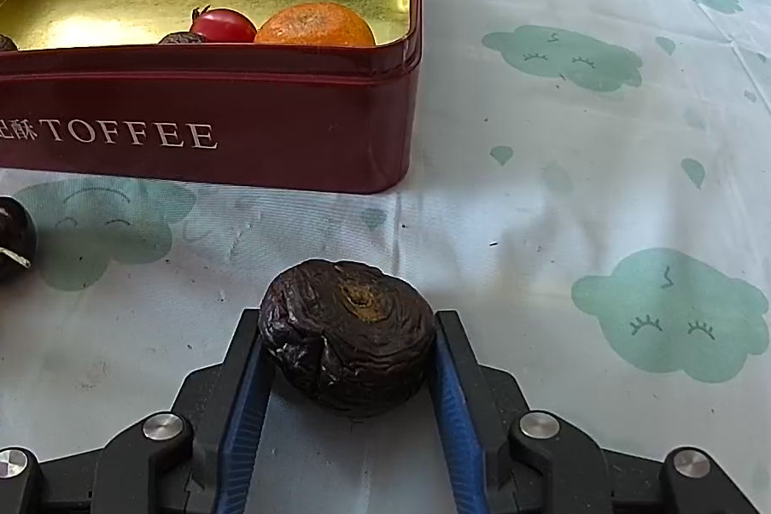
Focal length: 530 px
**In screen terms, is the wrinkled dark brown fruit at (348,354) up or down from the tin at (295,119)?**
Down.

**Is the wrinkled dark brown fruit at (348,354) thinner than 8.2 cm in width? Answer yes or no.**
Yes.

